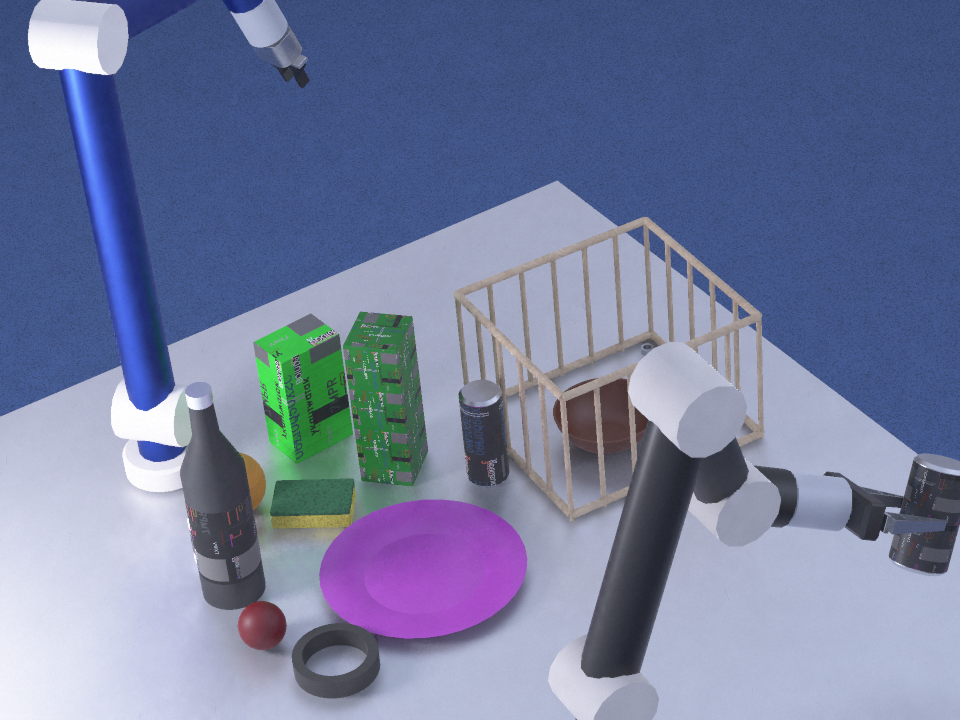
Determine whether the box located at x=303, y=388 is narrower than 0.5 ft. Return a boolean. True
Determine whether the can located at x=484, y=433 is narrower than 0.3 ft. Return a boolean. True
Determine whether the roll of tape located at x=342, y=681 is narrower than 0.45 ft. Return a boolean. True
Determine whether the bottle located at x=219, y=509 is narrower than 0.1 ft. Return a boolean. False
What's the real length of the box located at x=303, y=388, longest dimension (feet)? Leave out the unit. 0.6
